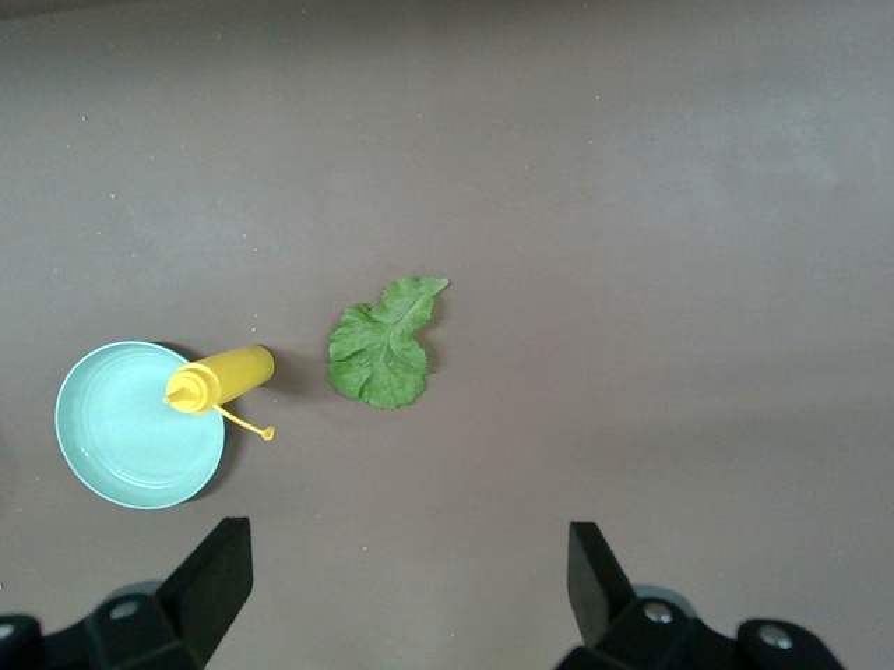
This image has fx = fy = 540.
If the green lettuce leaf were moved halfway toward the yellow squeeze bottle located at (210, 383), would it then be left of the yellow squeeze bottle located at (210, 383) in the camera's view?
no

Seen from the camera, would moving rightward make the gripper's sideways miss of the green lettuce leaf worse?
yes

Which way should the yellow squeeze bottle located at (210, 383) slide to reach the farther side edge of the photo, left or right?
right

